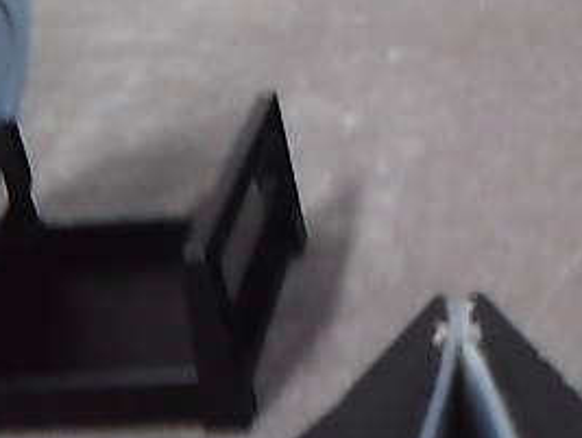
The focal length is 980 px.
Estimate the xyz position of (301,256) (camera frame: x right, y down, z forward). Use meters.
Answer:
(0.005, 0.017, 0.454)

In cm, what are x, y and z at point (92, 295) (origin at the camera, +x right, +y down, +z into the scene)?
(-8.4, 3.2, 45.1)

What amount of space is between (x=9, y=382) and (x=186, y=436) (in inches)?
2.65

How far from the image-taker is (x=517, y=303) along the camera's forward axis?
15.54 inches

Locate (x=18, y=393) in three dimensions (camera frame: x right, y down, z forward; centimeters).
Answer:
(-9.5, 6.1, 38.3)

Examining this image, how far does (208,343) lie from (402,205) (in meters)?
0.152

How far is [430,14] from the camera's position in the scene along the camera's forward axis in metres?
0.668

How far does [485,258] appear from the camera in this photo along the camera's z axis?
0.425 meters

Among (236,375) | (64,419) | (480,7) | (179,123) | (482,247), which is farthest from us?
(480,7)

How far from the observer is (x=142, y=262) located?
1.524 feet

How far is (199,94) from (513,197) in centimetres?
23.6

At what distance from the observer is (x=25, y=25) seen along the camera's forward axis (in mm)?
434

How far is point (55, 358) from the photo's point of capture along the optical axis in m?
0.418

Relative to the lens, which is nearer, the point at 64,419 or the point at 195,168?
the point at 64,419

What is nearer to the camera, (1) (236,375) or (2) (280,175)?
(1) (236,375)

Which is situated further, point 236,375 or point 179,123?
point 179,123

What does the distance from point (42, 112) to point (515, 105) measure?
29.1 cm

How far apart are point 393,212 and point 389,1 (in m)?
0.280

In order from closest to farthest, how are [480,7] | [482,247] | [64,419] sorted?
1. [64,419]
2. [482,247]
3. [480,7]

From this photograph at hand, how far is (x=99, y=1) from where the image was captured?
0.795 metres

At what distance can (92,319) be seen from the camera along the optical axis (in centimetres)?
43.5

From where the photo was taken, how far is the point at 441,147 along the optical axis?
20.20 inches

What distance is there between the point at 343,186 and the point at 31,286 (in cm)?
14.8
